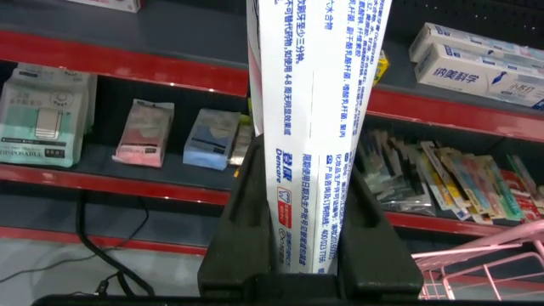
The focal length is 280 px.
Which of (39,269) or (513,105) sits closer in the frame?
(513,105)

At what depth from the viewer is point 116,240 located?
3.375ft

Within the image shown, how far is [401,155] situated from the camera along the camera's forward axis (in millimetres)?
851

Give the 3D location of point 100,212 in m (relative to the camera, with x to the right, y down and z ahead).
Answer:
(-0.631, 0.212, 1.059)

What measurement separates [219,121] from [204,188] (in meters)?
0.203

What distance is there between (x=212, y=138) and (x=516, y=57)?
661 millimetres

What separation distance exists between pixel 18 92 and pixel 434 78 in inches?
36.77

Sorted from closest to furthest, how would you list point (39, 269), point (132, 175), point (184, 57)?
point (184, 57), point (132, 175), point (39, 269)

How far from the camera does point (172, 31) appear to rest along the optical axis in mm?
440

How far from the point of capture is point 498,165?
0.924 m

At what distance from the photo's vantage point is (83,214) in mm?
1039

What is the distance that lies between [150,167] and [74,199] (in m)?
0.512

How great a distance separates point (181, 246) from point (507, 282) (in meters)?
1.224

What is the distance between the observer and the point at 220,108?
0.899 m

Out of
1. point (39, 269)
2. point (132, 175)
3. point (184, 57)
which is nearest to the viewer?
point (184, 57)

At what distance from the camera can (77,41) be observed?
0.396 metres

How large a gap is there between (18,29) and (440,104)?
0.622 metres

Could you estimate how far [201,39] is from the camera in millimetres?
437

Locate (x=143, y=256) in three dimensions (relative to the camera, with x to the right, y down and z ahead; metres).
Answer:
(-0.482, 0.385, 1.081)

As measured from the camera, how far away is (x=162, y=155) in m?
0.772

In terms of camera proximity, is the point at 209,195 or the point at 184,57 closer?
the point at 184,57

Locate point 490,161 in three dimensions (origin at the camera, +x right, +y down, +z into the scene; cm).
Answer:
(71.8, 1.8, 91.5)

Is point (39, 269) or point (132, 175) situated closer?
point (132, 175)
